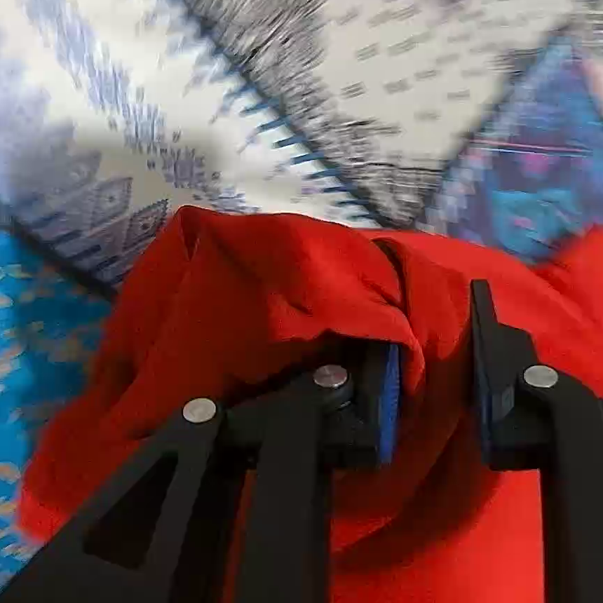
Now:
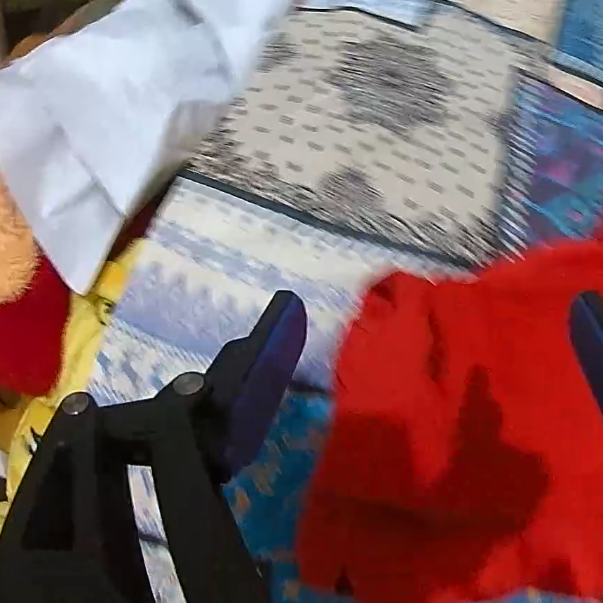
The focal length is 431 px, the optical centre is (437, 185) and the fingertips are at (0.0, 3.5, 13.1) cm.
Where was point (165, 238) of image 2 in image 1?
out of view
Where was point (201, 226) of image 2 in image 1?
out of view
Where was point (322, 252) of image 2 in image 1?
[195, 83]
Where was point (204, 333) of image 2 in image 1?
out of view
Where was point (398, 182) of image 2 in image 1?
[351, 51]
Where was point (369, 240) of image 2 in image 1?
[261, 99]
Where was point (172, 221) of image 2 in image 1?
out of view
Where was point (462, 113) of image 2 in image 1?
[480, 20]
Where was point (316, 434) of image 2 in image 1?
[81, 346]
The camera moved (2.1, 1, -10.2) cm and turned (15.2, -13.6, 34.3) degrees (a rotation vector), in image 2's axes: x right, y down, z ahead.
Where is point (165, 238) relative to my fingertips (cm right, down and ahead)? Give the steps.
Match in image 1: out of view, so can't triangulate
Depth ≈ 23.7 cm
Right of the camera ≈ -17.6 cm
Down from the camera ≈ 3.4 cm
Offset = (right, down, depth) − fingertips = (-17.6, 3.4, 23.7) − (0.0, 3.5, 13.1) = (-17.6, -0.1, 10.6) cm
Between the fingers? no
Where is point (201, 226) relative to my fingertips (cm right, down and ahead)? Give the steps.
Match in image 1: out of view, so can't triangulate
Depth ≈ 25.3 cm
Right of the camera ≈ -15.6 cm
Down from the camera ≈ 2.7 cm
Offset = (right, down, depth) − fingertips = (-15.6, 2.7, 25.3) − (0.0, 3.5, 13.1) = (-15.6, -0.8, 12.2) cm
Between the fingers? no
